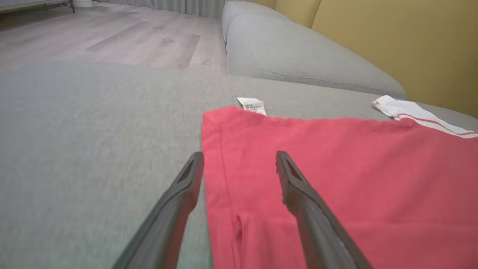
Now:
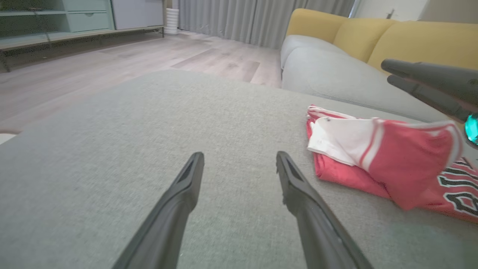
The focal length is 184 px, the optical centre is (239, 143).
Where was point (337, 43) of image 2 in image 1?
[279, 9]
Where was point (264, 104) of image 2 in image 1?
[186, 113]
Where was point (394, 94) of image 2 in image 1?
[348, 64]
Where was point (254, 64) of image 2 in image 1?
[194, 37]
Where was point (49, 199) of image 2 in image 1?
out of view
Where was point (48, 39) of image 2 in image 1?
out of view
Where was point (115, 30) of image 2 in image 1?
[1, 10]
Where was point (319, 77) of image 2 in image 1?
[265, 50]
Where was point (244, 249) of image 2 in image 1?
out of view
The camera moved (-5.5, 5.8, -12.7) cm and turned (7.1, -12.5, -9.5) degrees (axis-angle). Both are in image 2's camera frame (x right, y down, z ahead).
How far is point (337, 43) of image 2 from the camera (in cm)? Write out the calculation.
Match in image 1: (279, 9)
Lens distortion: small
With the camera's turn undone = (279, 9) rotated by (-7.1, 12.5, 9.5) degrees = (339, 43)
Shift in x = 339 - 337 = 2 px, too small to triangulate
Estimated depth ≈ 214.3 cm
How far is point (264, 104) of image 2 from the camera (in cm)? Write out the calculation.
Match in image 1: (186, 113)
Lens distortion: small
With the camera's turn undone = (186, 113) rotated by (-7.1, 12.5, 9.5) degrees = (231, 132)
Shift in x = 231 - 264 = -33 px
Pixels from centre = 231 - 239 = -8 px
Depth = (focal length * move right - pixels from centre * move ahead) / shift = (184 * (-5.5) - (-8) * (-12.7)) / (-33) = (-1012 - 101.6) / (-33) = -1113.6 / (-33) = 33.7 cm
